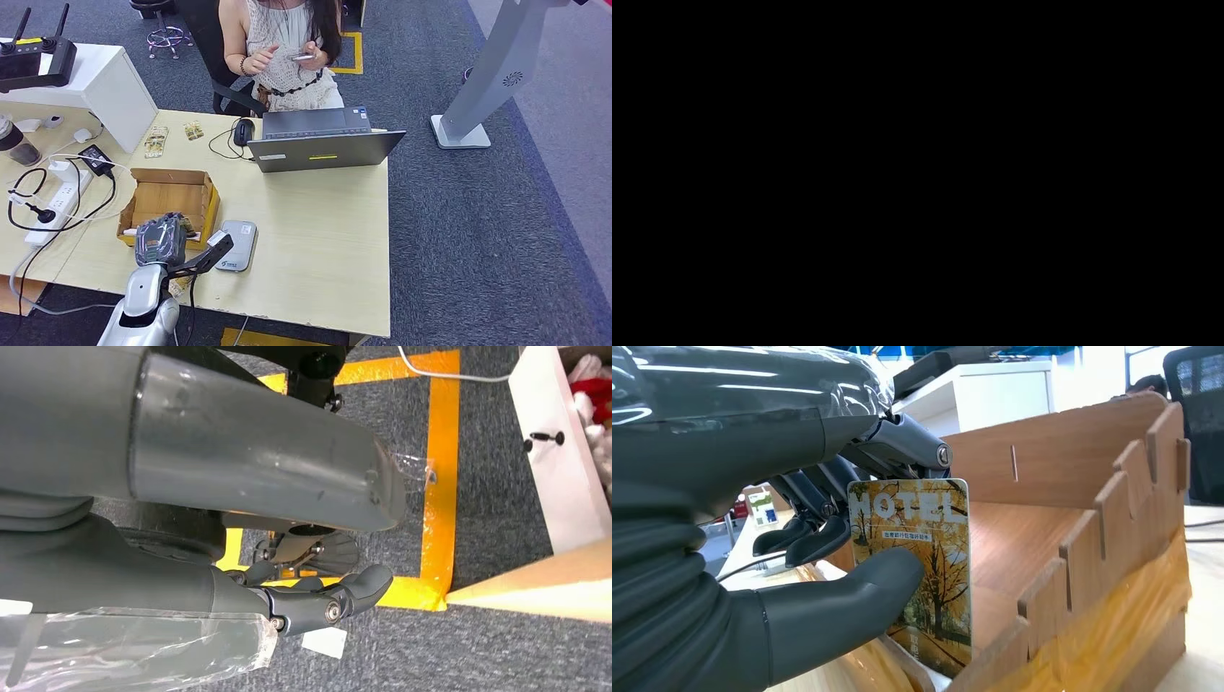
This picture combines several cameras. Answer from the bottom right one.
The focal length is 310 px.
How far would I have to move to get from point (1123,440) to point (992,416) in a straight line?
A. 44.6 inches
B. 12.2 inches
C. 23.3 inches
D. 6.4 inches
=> B.
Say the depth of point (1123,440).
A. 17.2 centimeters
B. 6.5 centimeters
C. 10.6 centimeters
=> A.
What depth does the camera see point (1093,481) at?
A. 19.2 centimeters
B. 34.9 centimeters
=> A.
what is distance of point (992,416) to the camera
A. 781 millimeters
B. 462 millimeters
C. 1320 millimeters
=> B.
